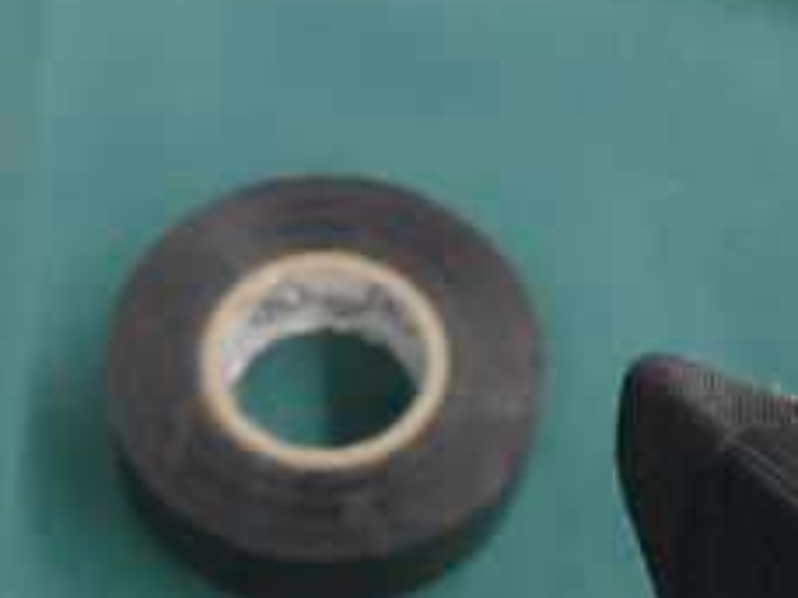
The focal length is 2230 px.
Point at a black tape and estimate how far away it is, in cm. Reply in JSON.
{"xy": [285, 529], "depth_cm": 32.2}
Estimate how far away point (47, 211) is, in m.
0.371
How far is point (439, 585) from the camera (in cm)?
33.7
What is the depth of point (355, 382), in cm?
35.1
